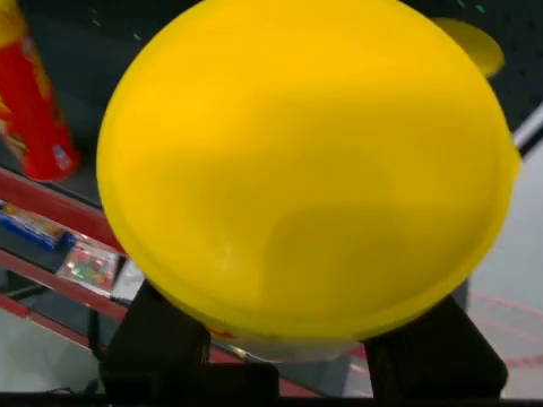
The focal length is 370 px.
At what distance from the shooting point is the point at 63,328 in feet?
3.60

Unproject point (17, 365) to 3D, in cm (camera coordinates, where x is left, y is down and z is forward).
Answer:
(77.3, 49.5, 107.9)

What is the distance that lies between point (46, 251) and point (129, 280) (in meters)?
0.20

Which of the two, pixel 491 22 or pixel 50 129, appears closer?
pixel 50 129

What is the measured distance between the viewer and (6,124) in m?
0.34

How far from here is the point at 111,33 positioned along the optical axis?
592mm

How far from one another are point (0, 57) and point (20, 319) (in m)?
1.14

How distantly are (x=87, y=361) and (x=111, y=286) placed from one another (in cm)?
49.0

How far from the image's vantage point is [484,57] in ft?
0.97

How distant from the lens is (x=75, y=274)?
76.8 centimetres

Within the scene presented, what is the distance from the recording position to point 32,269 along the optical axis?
78.3 cm

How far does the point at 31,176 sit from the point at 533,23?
22.77 inches

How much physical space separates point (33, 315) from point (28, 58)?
1078mm

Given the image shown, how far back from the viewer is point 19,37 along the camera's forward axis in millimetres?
293

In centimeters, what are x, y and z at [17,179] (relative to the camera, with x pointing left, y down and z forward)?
(29.9, -2.8, 41.8)

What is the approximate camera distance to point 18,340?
43.68 inches

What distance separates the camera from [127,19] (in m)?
0.57

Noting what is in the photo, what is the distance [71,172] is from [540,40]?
0.55m

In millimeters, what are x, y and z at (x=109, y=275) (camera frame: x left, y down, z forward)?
(346, 154, 768)
